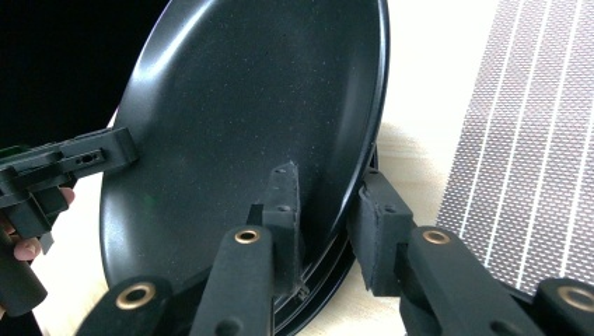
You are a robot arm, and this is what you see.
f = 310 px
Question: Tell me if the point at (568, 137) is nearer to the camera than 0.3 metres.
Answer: yes

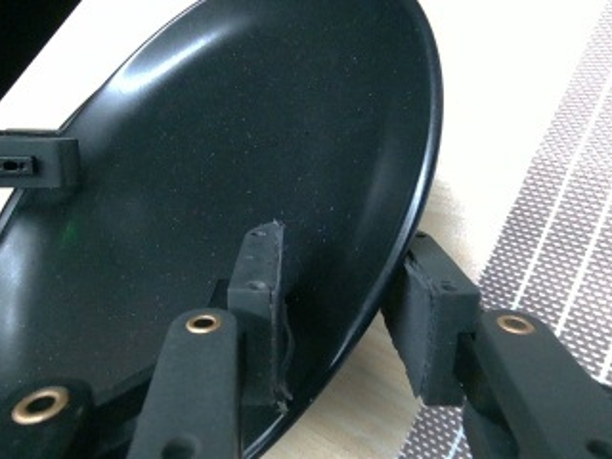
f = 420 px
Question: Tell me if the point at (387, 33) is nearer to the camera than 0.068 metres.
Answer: no

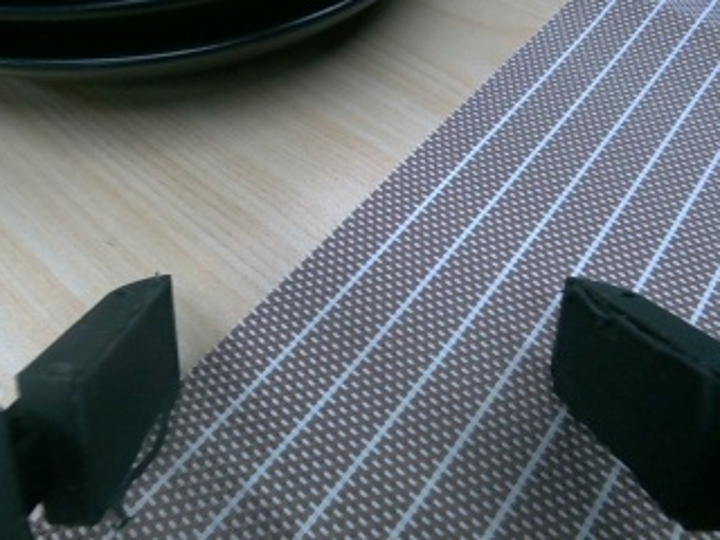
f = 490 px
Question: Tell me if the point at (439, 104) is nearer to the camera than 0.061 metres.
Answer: no

